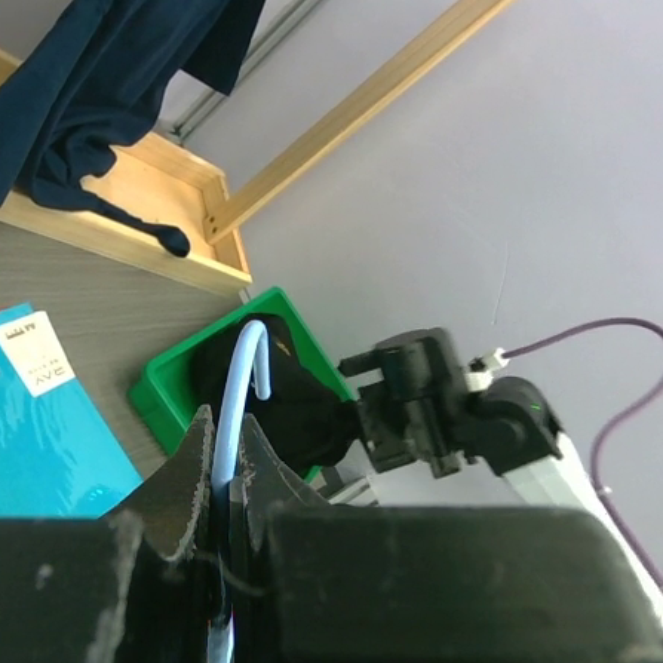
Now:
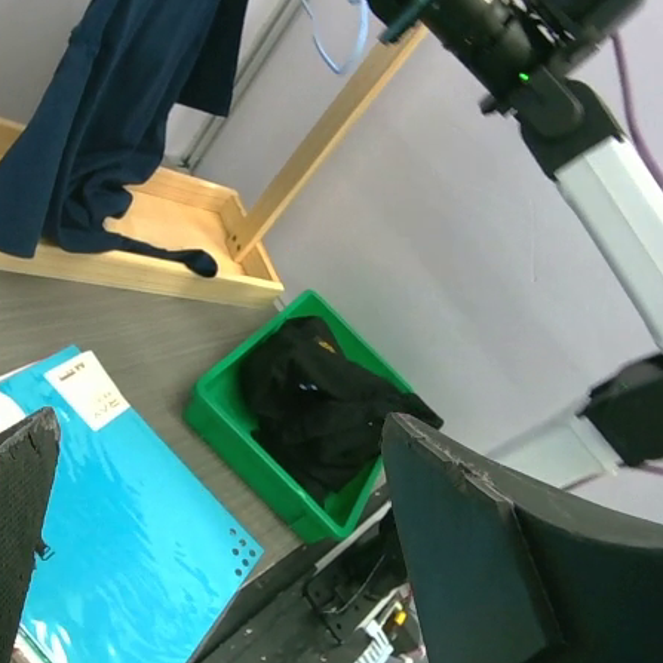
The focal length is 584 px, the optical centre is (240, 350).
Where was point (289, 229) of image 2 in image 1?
[269, 220]
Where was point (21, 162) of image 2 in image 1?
[5, 108]
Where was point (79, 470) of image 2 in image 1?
[10, 436]
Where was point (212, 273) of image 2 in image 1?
[184, 253]
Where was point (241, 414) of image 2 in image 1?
[186, 402]
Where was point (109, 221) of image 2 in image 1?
[87, 179]
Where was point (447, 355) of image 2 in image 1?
hidden
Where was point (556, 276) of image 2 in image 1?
[516, 323]
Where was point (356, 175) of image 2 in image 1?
[346, 182]
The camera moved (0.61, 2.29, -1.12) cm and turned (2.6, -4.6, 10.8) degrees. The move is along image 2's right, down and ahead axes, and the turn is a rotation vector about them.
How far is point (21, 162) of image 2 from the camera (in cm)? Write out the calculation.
Match in image 1: (5, 108)
Lens distortion: small
Corrected for the turn = (5, 108) rotated by (-2.6, 4.6, -10.8) degrees = (24, 187)
Shift in y = 187 - 162 = 25 px
Pixels from centre = 187 - 350 = -163 px
Depth = (focal length * move down - pixels from centre * move ahead) / shift = (584 * 2.29 - (-163) * (-1.12)) / 25 = (1337.36 - 182.56) / 25 = 1154.8 / 25 = 46.2 cm
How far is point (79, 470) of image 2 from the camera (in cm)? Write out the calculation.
Match in image 1: (10, 436)
Lens distortion: small
Corrected for the turn = (10, 436) rotated by (-2.6, 4.6, -10.8) degrees = (83, 497)
Shift in y = 497 - 470 = 27 px
Pixels from centre = 497 - 350 = 147 px
Depth = (focal length * move down - pixels from centre * move ahead) / shift = (584 * 2.29 - 147 * (-1.12)) / 27 = (1337.36 - (-164.64)) / 27 = 1502 / 27 = 55.6 cm
